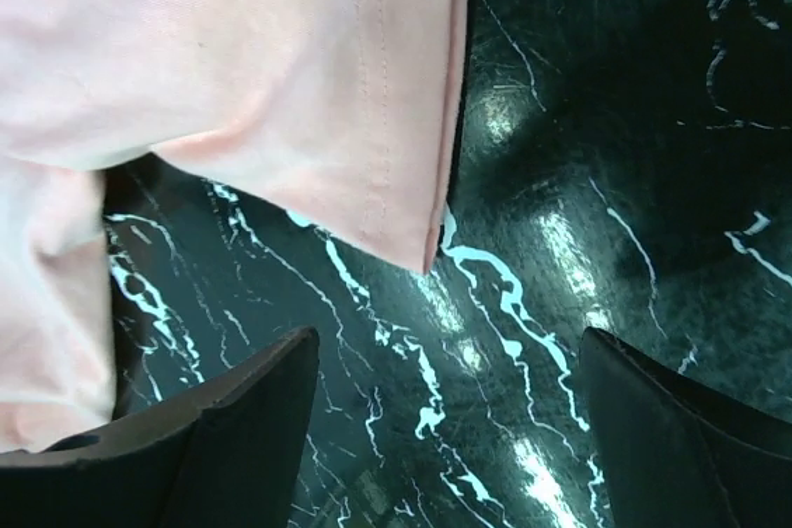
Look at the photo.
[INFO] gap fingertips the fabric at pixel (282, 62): 9.8 cm
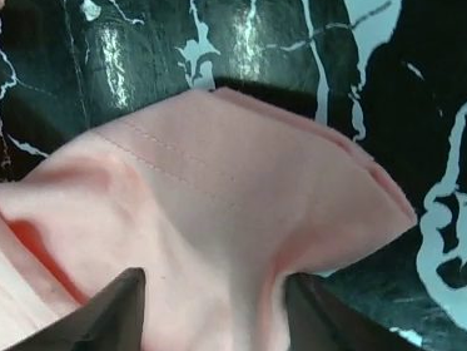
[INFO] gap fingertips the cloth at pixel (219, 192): 2.9 cm
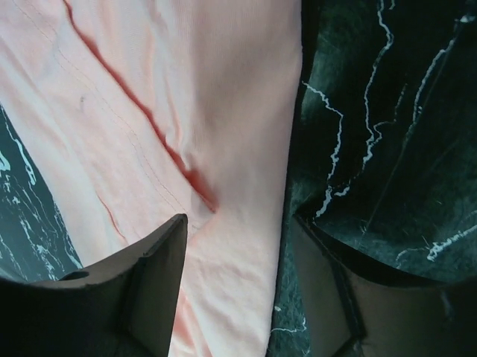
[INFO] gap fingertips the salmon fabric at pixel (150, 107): 7.9 cm
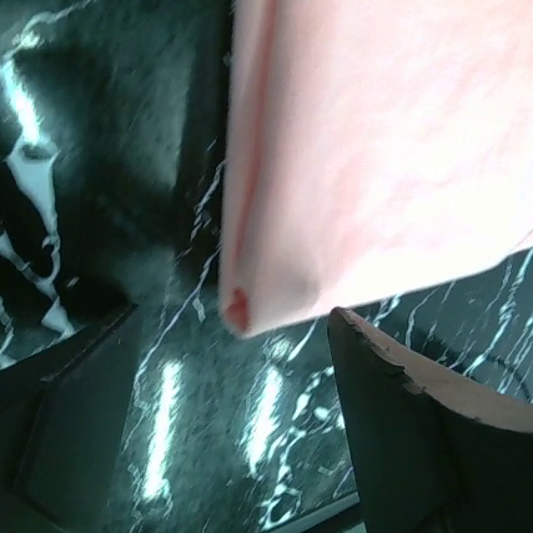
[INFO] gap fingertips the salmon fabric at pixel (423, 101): 9.0 cm
